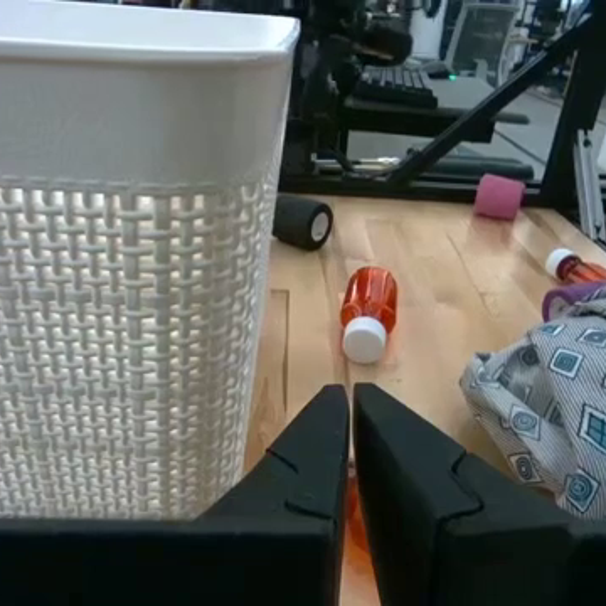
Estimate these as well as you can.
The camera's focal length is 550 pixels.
**Question:** How far is the white basket from me, looking through this camera?
(1) 10.3 centimetres
(2) 4.8 centimetres
**Answer:** 1

**Question:** Say the depth of the red bottle seen at (367, 317).
(1) 8.2 centimetres
(2) 38.9 centimetres
(3) 17.9 centimetres
**Answer:** 2

**Question:** Tell me the width of the red bottle seen at (367, 317) in the real world.
(1) 8.6 centimetres
(2) 4.0 centimetres
**Answer:** 2

